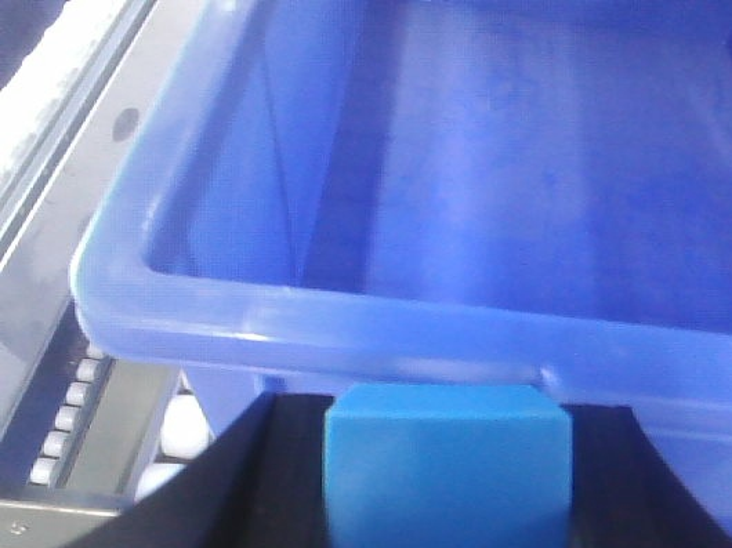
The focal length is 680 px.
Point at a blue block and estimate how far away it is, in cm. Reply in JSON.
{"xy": [449, 476], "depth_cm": 9.3}
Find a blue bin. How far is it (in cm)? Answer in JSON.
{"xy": [590, 200], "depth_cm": 45.1}
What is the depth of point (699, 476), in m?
0.23
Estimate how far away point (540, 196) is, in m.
0.45
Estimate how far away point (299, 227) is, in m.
0.37
